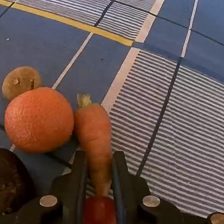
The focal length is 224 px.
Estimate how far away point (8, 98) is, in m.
0.134
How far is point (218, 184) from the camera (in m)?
0.120
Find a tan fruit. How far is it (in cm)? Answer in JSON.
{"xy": [22, 81], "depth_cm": 13.4}
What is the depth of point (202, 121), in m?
0.144
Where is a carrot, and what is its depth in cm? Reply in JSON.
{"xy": [95, 135], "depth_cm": 11.9}
